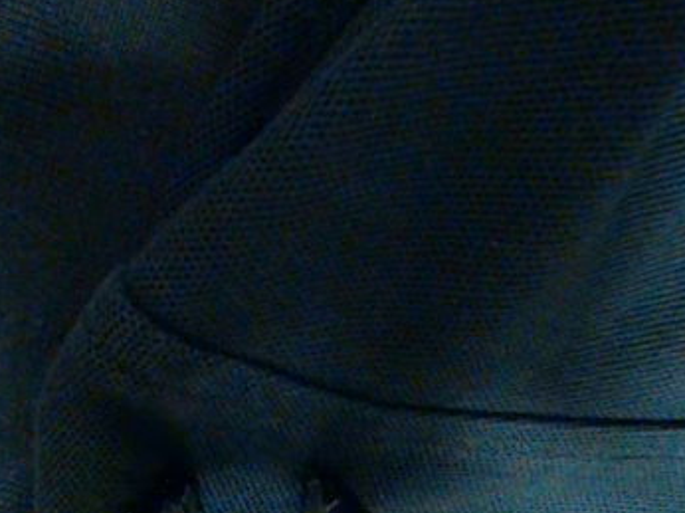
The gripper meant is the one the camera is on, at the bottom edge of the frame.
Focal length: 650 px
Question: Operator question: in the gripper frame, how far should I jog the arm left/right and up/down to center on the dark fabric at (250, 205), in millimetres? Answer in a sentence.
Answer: The sideways and vertical offset from the gripper's axis to the dark fabric at (250, 205) is 1 millimetre right and 43 millimetres up.

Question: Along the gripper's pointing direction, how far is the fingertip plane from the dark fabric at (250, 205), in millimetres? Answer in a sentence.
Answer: For the fingertips to be even with the dark fabric at (250, 205), the arm must advance 13 millimetres.

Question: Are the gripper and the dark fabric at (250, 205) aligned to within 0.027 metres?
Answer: no

